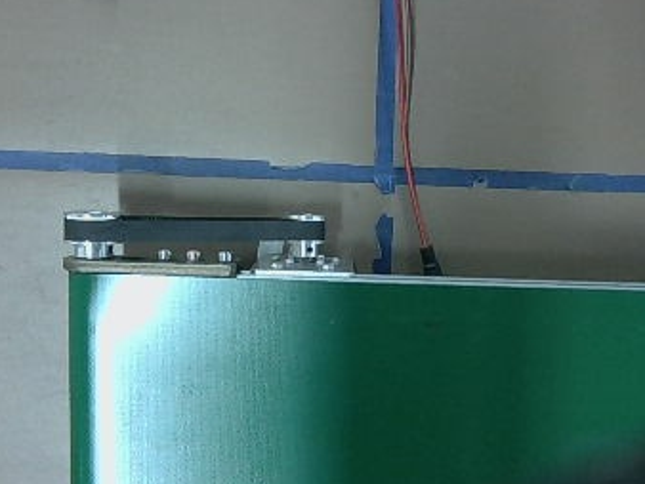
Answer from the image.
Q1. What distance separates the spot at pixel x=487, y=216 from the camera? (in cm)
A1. 48.5 cm.

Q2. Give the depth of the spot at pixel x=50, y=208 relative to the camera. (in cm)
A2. 48.7 cm.

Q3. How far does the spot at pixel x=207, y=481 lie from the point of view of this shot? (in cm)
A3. 42.7 cm.

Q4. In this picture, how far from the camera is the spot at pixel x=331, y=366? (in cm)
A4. 42.1 cm.

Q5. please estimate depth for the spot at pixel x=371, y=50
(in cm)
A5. 47.5 cm.

